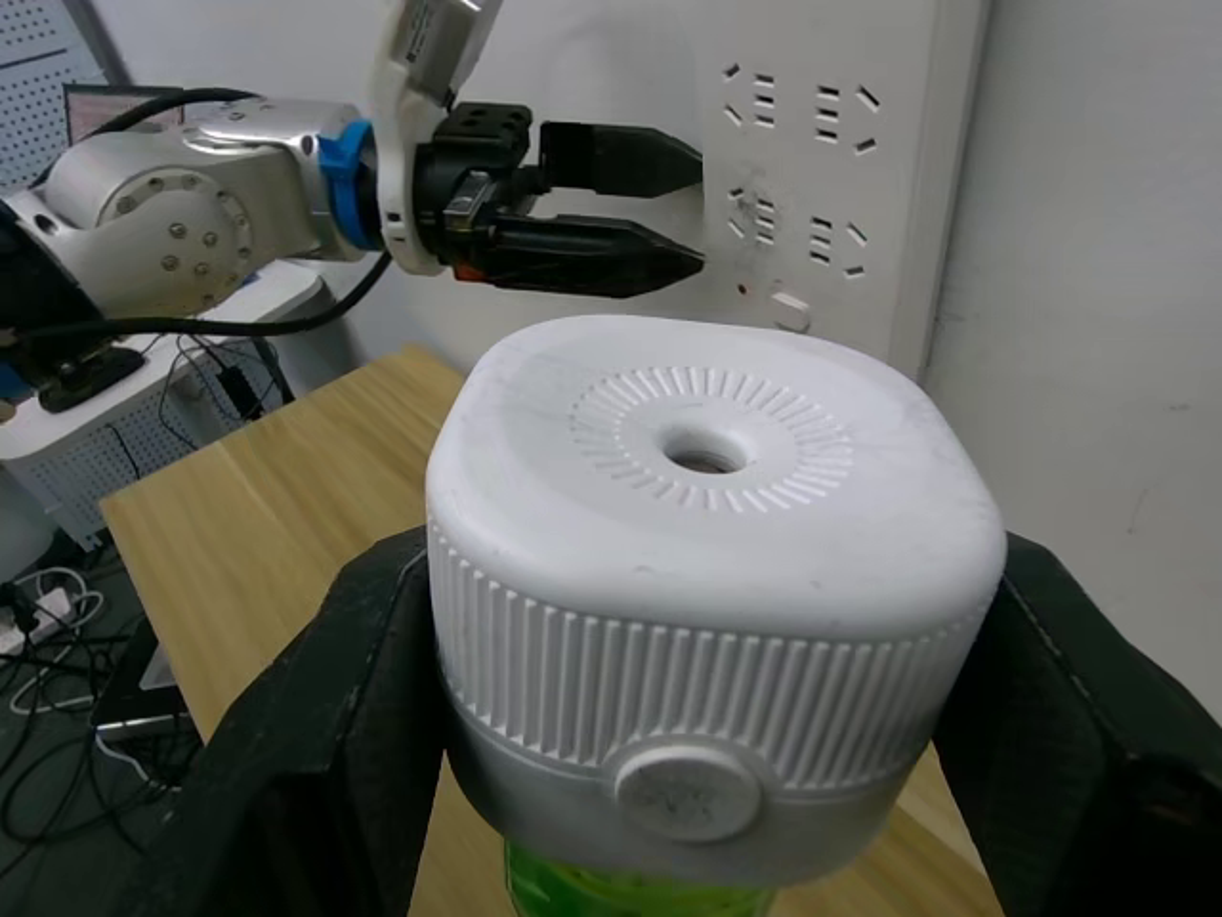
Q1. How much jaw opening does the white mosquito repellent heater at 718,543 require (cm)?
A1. About 5.0 cm.

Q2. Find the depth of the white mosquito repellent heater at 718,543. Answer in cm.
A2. About 6.3 cm.

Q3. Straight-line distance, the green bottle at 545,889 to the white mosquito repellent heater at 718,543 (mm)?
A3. About 52 mm.

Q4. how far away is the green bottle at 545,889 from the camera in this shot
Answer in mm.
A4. About 87 mm.

